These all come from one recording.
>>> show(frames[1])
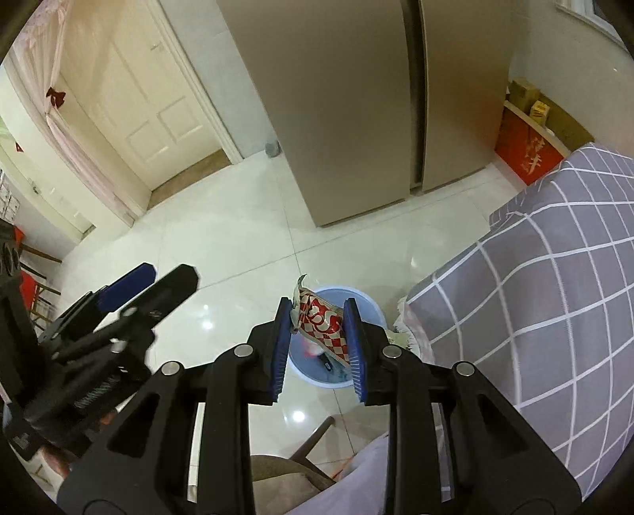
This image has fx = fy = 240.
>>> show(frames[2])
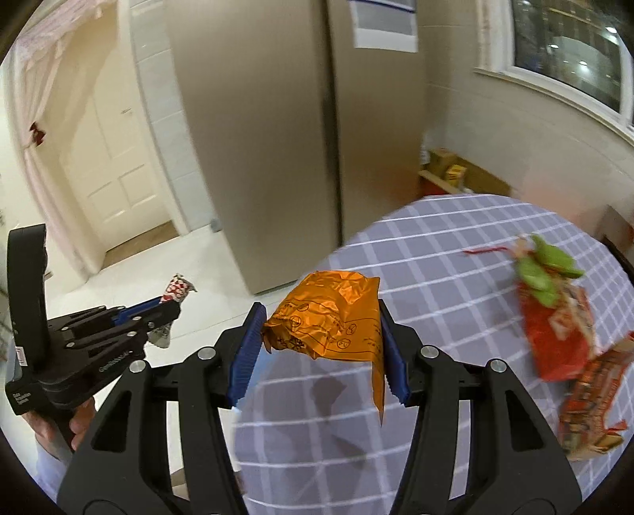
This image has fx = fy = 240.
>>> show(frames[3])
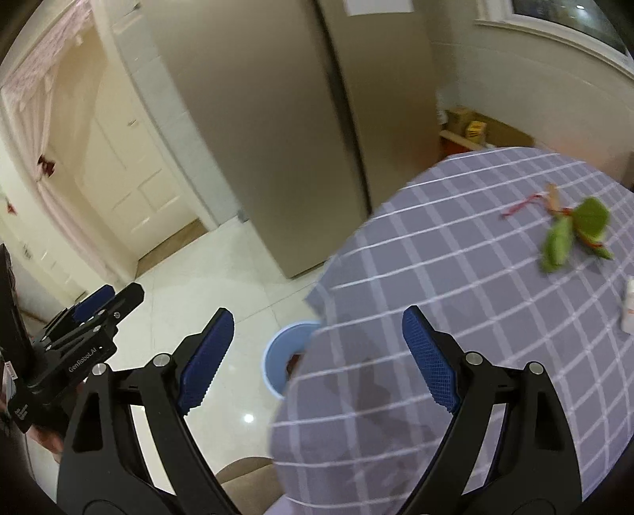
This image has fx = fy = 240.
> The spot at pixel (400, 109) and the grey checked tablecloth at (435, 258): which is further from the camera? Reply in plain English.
That would be the spot at pixel (400, 109).
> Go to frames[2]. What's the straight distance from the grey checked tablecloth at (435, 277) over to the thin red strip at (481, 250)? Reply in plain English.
7.9 centimeters
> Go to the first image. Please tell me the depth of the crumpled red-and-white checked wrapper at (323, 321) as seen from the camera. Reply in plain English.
Roughly 11.3 centimeters.
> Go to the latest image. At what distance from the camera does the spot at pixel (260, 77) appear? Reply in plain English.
Roughly 54.7 centimeters from the viewpoint.
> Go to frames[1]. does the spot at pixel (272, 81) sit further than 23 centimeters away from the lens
Yes
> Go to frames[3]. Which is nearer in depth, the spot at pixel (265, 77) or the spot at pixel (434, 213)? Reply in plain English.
That would be the spot at pixel (434, 213).
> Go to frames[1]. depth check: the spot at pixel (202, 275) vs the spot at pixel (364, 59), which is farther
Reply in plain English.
The spot at pixel (202, 275) is farther.
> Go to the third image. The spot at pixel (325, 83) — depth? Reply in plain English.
Maybe 62.8 centimeters.
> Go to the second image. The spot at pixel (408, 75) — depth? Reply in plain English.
I'd say 72.2 centimeters.
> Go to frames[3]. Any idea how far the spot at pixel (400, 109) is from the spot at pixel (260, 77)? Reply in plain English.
Around 52.4 centimeters.
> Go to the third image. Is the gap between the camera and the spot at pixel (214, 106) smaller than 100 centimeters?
Yes
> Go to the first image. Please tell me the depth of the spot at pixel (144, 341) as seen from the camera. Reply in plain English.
About 8.0 centimeters from the camera.
